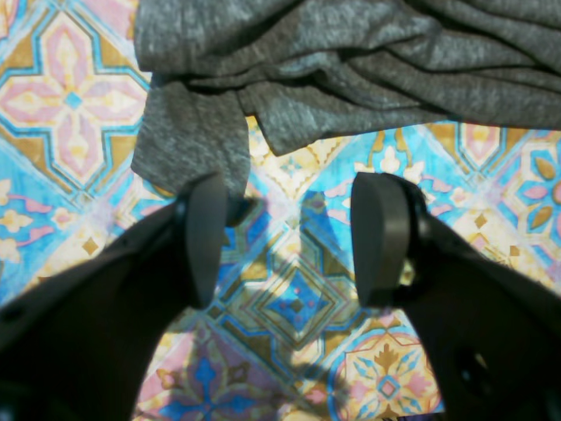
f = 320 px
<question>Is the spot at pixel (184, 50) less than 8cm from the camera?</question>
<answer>nope</answer>
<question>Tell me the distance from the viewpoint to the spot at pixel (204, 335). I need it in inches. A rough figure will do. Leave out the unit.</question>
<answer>8</answer>
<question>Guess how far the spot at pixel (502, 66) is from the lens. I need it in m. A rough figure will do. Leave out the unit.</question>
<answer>0.18</answer>
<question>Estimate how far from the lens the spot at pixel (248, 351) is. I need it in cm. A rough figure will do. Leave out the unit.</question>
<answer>21</answer>
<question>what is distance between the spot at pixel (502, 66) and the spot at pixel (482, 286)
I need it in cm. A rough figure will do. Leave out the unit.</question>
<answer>17</answer>
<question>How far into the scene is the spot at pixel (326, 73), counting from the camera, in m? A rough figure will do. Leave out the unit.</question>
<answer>0.17</answer>
